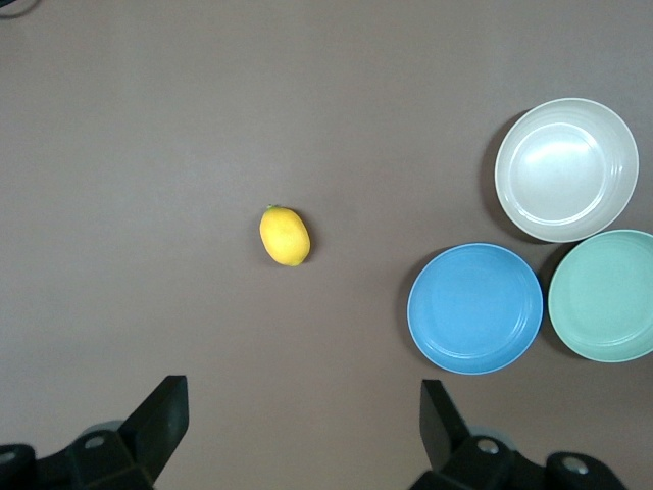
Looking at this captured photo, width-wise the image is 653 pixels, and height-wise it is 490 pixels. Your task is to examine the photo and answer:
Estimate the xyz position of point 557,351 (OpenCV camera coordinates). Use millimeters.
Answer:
(350, 157, 602)

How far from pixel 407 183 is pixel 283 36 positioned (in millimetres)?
275

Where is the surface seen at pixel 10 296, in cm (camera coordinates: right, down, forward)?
(-50.5, 7.4, 62.1)

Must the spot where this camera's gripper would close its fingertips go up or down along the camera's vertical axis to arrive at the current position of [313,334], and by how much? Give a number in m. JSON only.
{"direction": "down", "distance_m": 0.069}

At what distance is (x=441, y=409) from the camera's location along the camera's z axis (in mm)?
126

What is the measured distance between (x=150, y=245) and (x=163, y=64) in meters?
0.266

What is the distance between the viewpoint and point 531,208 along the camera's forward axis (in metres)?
0.567

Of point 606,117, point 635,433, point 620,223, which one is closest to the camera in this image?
point 606,117

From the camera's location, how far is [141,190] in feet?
1.946

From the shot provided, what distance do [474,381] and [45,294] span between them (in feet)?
2.259

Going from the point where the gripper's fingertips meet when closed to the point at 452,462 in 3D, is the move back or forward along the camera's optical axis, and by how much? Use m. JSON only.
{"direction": "back", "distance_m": 0.066}

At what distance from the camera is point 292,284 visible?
605 millimetres

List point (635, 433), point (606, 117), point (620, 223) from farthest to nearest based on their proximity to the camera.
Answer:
point (635, 433) → point (620, 223) → point (606, 117)

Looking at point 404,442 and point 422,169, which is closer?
point 422,169

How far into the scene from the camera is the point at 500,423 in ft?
2.035

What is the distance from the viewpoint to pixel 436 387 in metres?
0.140

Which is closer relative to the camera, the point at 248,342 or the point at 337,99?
the point at 337,99

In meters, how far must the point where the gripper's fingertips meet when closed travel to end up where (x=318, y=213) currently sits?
0.441

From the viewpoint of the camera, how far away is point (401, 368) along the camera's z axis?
24.22 inches

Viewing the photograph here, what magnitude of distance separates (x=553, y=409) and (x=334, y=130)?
0.548 meters

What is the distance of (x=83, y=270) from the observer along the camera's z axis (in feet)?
2.008

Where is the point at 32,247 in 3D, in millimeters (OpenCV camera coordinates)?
(-463, -3, 610)

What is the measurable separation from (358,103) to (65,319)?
564 mm

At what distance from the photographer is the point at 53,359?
24.91 inches

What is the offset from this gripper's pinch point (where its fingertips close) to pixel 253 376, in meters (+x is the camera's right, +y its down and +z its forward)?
(-0.110, 0.138, 0.461)

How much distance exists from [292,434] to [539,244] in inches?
19.04

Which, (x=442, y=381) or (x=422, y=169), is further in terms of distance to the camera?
(x=442, y=381)
